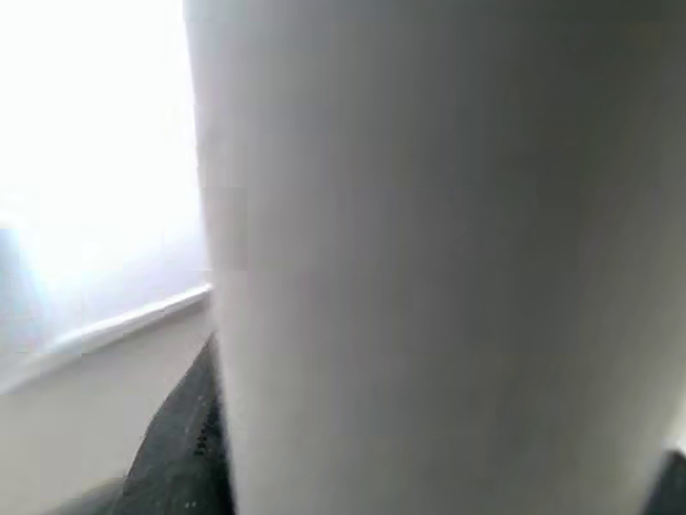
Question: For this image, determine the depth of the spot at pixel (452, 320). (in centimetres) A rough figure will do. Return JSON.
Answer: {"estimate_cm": 5}

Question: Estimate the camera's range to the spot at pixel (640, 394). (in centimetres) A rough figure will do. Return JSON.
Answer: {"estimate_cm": 6}

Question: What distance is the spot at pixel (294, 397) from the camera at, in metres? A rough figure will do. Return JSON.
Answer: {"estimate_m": 0.06}

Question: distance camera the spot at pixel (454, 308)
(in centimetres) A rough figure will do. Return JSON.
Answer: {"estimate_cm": 5}

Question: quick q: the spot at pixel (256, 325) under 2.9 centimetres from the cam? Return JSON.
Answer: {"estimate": false}

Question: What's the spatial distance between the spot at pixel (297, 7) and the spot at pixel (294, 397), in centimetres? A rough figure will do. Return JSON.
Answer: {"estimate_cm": 4}

